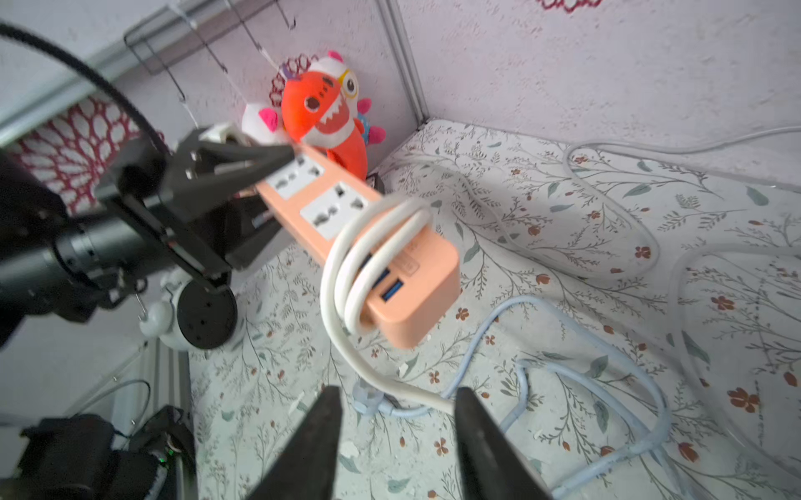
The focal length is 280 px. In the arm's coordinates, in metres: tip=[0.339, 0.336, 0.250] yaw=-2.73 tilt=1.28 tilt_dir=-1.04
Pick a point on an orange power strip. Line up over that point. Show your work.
Orange power strip: pixel (313, 195)
Going straight down, the gripper lands at: (499, 495)
Offset right in the picture ≈ -0.047 m
Offset up in the picture ≈ 0.109 m
Picture right, in the arm's axes = (cos(yaw), sin(yaw)) = (cos(-2.73), sin(-2.73)) = (-0.916, -0.400)
Picture up, in the arm's axes = (-sin(yaw), cos(yaw)) = (0.400, -0.916)
Move = offset right × picture right + offset up × picture up = -0.047 × (-0.916, -0.400) + 0.109 × (0.400, -0.916) = (0.087, -0.081) m
New position = tip + move = (0.339, 0.336) + (0.087, -0.081) = (0.426, 0.255) m
Length of the move = √(0.087² + (-0.081)²) = 0.119 m
Lined up before the move (within 0.02 m)? 0.119 ≥ 0.02, so no
